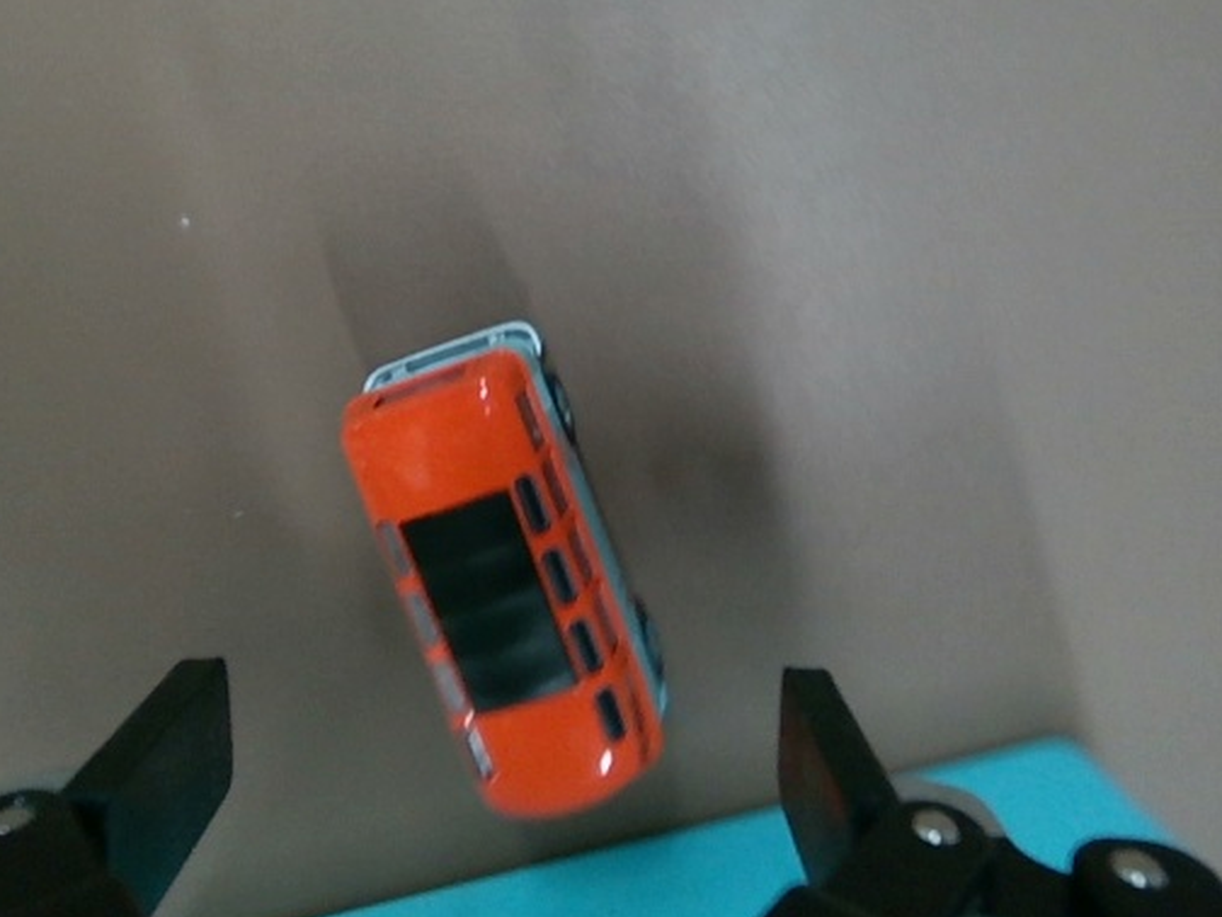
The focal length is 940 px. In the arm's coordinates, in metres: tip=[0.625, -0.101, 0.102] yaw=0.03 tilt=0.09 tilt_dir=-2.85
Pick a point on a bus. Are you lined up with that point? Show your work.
Bus: pixel (510, 588)
Spot straight below the gripper: (544, 583)
Gap right in the picture ~ -0.008 m
Gap up in the picture ~ -0.002 m
Picture right, in the arm's axes = (cos(yaw), sin(yaw)) = (cos(0.03), sin(0.03)) = (1.000, 0.030)
Picture up, in the arm's axes = (-sin(yaw), cos(yaw)) = (-0.030, 1.000)
Move = gap right * picture right + gap up * picture up = -0.008 * (1.000, 0.030) + (-0.002) * (-0.030, 1.000) = (-0.008, -0.002) m
Goal = tip + move = (0.625, -0.101) + (-0.008, -0.002) = (0.617, -0.103) m
Distance to move = sqrt((-0.008)**2 + (-0.002)**2) = 0.008 m
Lined up (within 0.02 m)? 0.008 < 0.02, so yes
